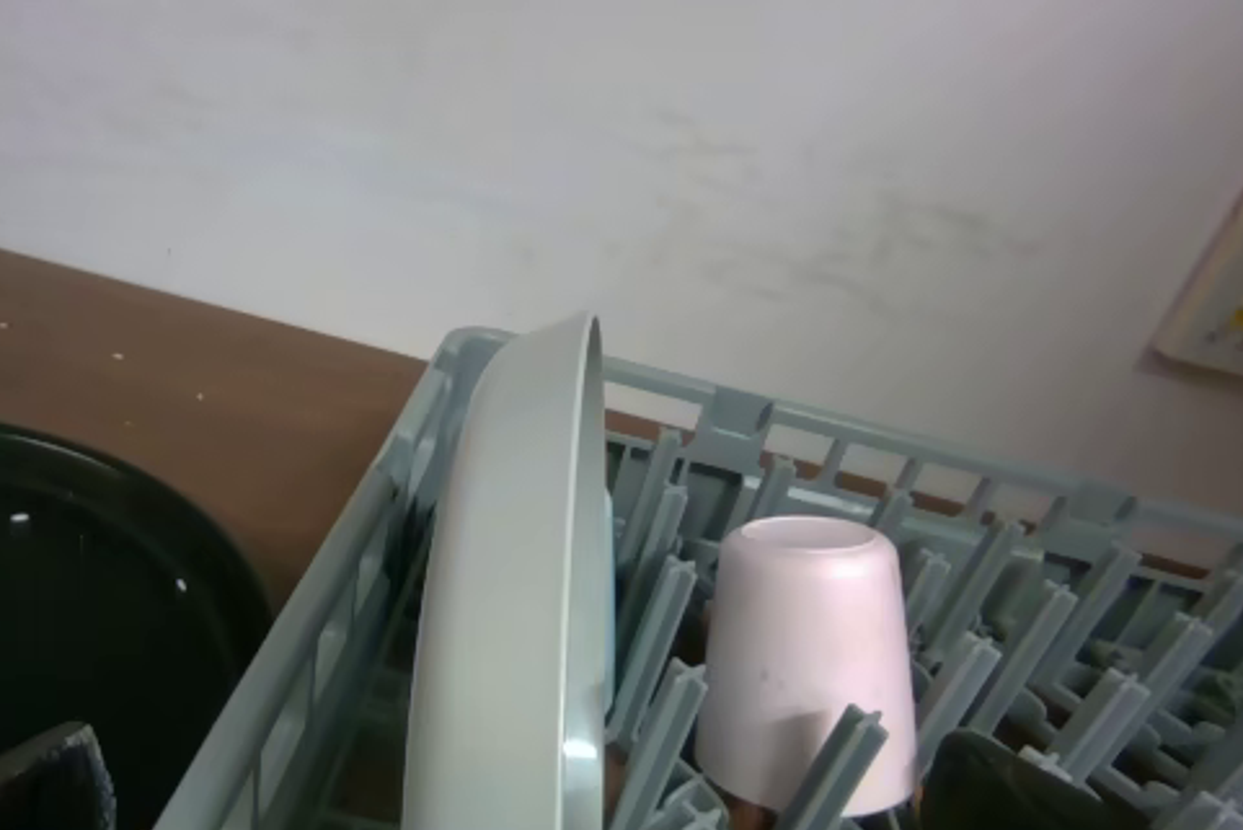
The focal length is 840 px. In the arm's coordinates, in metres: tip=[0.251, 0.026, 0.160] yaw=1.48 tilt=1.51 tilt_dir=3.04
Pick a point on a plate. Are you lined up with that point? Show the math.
Plate: at (525, 621)
Spot straight below the gripper: (496, 792)
Error right in the image ≈ 0.002 m
Error up in the image ≈ 0.015 m
Image right, in the arm's axes = (cos(yaw), sin(yaw)) = (cos(1.48), sin(1.48)) = (0.091, 0.996)
Image up, in the arm's axes = (-sin(yaw), cos(yaw)) = (-0.996, 0.091)
Move = error right × image right + error up × image up = 0.002 × (0.091, 0.996) + 0.015 × (-0.996, 0.091) = (-0.015, 0.003) m
New position = tip + move = (0.251, 0.026) + (-0.015, 0.003) = (0.236, 0.029) m
Distance to move = √((-0.015)² + 0.003²) = 0.015 m
Lined up (within 0.02 m)? 0.015 < 0.02, so yes
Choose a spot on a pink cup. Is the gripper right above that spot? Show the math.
Pink cup: at (802, 658)
Spot straight below the gripper: (496, 792)
Error right in the image ≈ 0.114 m
Error up in the image ≈ 0.140 m
Image right, in the arm's axes = (cos(yaw), sin(yaw)) = (cos(1.48), sin(1.48)) = (0.091, 0.996)
Image up, in the arm's axes = (-sin(yaw), cos(yaw)) = (-0.996, 0.091)
Move = error right × image right + error up × image up = 0.114 × (0.091, 0.996) + 0.140 × (-0.996, 0.091) = (-0.129, 0.126) m
New position = tip + move = (0.251, 0.026) + (-0.129, 0.126) = (0.122, 0.152) m
Distance to move = √((-0.129)² + 0.126²) = 0.180 m
Lined up (within 0.02 m)? 0.180 ≥ 0.02, so no
